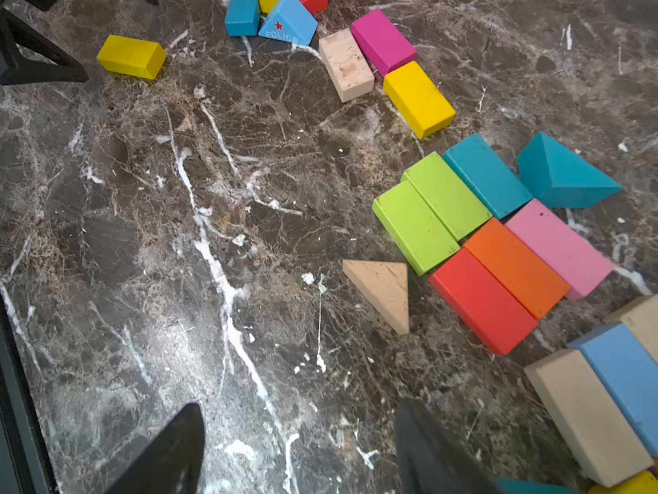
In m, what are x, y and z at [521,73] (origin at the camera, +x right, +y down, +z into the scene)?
(0.160, -0.137, 0.268)

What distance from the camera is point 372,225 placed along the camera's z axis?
233 mm

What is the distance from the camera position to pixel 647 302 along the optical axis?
198mm

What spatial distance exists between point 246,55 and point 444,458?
0.33 m

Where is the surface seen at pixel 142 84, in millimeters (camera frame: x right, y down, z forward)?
(-189, -152, 282)

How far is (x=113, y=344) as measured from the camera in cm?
21.3

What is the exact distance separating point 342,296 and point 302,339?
4.1 cm

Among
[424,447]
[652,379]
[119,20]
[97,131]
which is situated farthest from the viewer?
[119,20]

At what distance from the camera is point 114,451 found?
0.19 m

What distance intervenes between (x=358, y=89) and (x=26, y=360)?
1.109ft

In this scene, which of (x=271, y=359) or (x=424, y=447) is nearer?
(x=424, y=447)

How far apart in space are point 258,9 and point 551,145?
28.1 centimetres

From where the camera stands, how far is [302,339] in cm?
21.0

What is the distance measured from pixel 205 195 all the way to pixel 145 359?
128 mm

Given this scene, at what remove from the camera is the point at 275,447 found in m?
0.19

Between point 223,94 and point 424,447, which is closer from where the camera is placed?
point 424,447

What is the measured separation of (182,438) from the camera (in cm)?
7.4

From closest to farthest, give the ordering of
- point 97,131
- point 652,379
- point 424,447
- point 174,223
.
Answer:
point 424,447 → point 652,379 → point 174,223 → point 97,131

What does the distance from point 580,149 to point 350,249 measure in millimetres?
189

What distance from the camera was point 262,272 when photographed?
22.5 cm

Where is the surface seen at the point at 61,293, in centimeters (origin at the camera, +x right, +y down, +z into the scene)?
(-22.1, 3.6, 22.5)

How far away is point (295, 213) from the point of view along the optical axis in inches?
9.36

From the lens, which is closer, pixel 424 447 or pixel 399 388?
pixel 424 447
